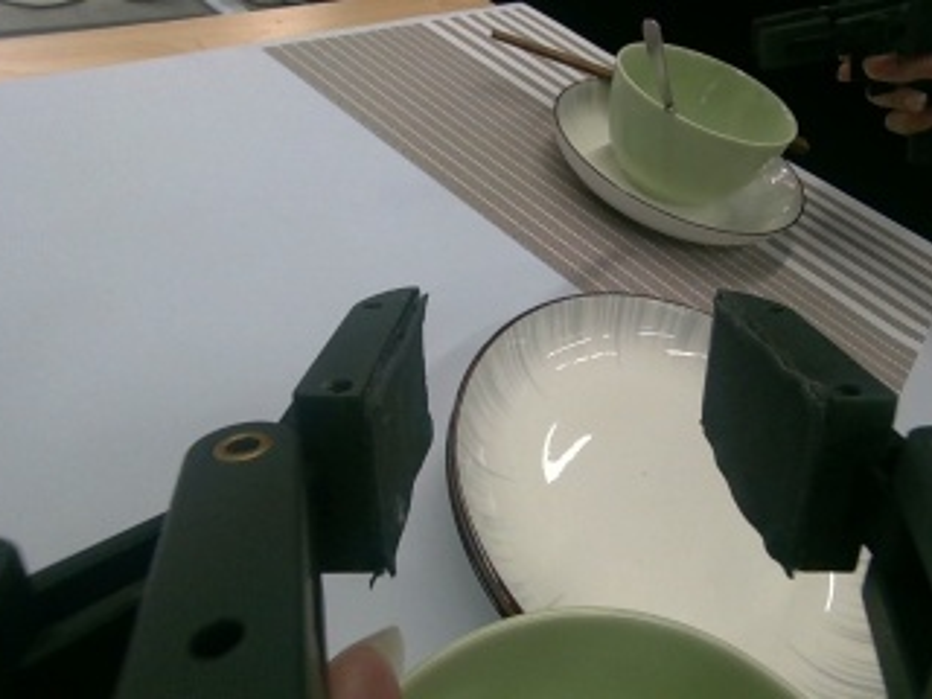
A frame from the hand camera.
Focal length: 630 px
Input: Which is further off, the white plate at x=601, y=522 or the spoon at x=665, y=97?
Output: It's the spoon.
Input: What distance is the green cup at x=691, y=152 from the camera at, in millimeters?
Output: Around 369 mm.
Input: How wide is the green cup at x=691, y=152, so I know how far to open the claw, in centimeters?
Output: Best guess: 11.9 cm.
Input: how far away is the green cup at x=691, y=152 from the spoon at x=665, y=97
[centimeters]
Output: It's about 3.5 cm.
